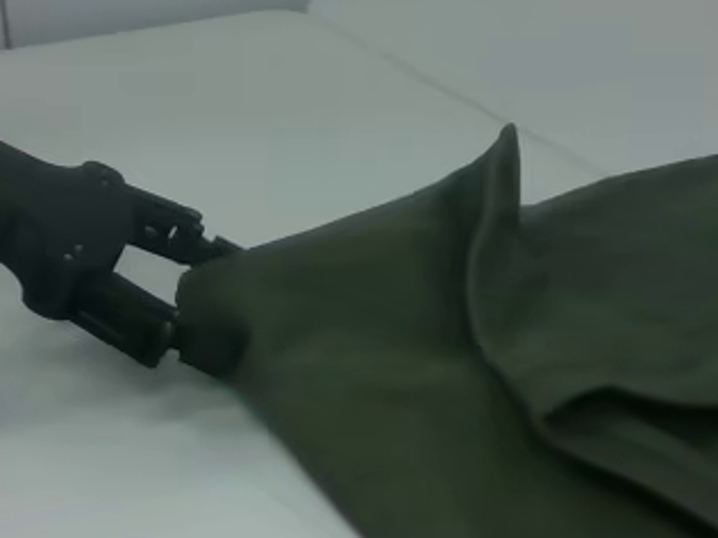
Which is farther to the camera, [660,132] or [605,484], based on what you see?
[660,132]

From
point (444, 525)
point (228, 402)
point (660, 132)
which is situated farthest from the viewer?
point (660, 132)

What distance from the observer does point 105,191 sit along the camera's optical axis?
506 mm

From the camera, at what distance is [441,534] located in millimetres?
432

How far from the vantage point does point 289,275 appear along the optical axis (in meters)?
0.528

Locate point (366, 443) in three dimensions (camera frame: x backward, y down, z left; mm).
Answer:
(-469, 60, -3)

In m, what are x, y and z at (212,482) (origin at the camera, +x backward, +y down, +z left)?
(-0.466, 0.073, 0.050)

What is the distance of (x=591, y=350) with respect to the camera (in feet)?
1.761

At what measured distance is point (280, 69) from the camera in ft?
2.775

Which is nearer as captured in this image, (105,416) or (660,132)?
(105,416)

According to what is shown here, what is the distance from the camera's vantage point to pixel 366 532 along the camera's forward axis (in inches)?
17.06

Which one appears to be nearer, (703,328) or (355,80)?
(703,328)

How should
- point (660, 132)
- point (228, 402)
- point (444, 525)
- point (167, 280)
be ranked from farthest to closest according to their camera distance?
point (660, 132), point (167, 280), point (228, 402), point (444, 525)

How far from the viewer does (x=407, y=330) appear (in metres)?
0.522

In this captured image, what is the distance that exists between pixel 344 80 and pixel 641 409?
1.251 feet

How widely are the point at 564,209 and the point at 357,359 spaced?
184 mm

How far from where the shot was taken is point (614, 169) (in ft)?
2.302

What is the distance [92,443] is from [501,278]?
18.1cm

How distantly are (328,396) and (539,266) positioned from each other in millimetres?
148

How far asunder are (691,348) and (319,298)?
0.145m

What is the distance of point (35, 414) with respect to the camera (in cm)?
50.5

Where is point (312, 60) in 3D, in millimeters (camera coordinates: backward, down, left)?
(-858, -130, 29)

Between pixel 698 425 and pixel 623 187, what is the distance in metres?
0.207
